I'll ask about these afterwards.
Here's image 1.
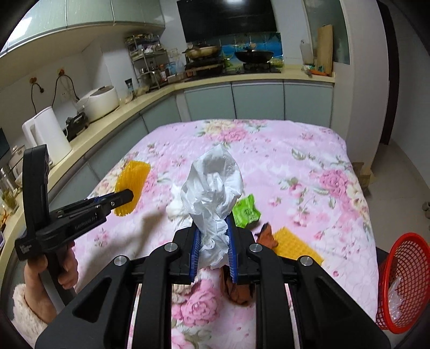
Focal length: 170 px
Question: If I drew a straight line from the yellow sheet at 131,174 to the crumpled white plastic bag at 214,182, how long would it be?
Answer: 149 mm

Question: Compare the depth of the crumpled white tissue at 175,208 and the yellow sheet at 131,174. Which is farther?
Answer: the crumpled white tissue

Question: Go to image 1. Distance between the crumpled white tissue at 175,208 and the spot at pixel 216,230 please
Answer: 182 mm

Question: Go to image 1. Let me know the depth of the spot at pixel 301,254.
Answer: 164 mm

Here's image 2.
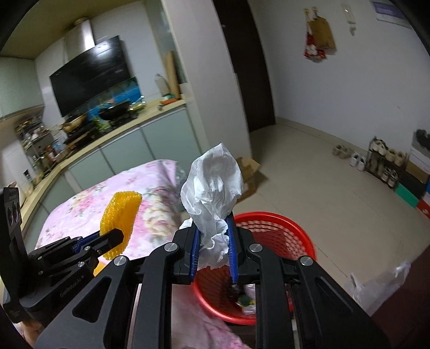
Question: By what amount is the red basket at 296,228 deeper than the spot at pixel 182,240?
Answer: 161 mm

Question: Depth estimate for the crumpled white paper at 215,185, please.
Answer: 107 mm

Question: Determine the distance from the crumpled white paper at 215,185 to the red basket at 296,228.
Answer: 217 mm

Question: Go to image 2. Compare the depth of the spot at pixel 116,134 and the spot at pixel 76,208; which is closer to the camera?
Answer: the spot at pixel 76,208

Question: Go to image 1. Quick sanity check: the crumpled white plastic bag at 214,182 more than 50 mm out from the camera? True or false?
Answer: true

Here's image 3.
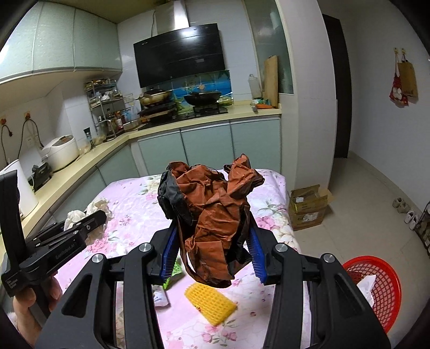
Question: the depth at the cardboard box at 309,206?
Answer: 955 mm

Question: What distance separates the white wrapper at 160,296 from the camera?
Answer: 203 mm

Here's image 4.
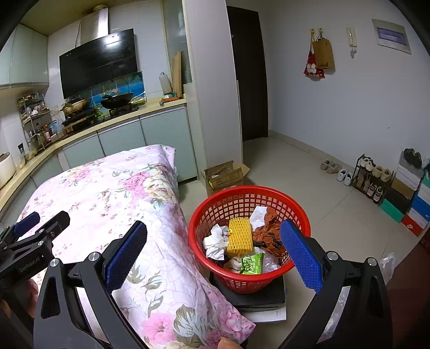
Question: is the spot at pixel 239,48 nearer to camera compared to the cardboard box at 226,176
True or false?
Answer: false

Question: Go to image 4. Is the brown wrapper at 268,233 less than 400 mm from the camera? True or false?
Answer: true

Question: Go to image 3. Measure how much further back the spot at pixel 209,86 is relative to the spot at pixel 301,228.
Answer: 430 mm

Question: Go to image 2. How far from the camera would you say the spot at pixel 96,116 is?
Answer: 1319 mm

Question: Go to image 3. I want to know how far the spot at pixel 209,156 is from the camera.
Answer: 1245 mm

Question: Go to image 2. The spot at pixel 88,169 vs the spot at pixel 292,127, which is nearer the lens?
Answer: the spot at pixel 88,169

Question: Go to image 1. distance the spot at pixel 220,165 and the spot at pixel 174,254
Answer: 64 mm

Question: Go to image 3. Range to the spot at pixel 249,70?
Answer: 1375 mm

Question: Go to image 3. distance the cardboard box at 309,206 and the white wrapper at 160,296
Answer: 1040 mm

